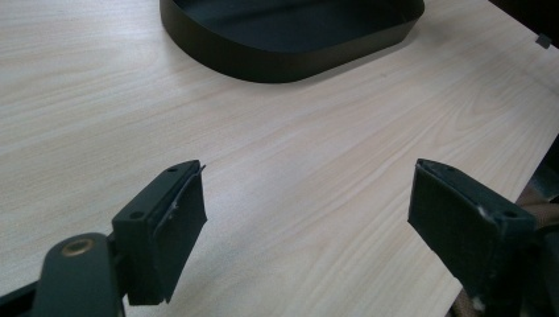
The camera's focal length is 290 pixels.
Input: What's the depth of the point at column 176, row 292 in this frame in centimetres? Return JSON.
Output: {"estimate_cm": 12.8}
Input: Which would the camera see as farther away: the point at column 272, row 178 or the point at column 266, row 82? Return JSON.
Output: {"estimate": "point at column 266, row 82"}
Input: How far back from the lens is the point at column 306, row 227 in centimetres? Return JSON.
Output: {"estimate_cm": 16.2}
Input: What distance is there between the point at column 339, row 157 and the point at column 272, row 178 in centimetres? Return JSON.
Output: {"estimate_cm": 5.3}
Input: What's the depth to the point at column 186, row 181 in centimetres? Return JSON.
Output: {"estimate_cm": 8.5}
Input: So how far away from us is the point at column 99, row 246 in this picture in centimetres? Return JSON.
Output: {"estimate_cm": 6.2}
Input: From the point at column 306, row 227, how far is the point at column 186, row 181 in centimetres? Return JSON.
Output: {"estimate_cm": 9.4}
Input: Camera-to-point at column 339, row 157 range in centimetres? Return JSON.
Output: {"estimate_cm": 19.7}
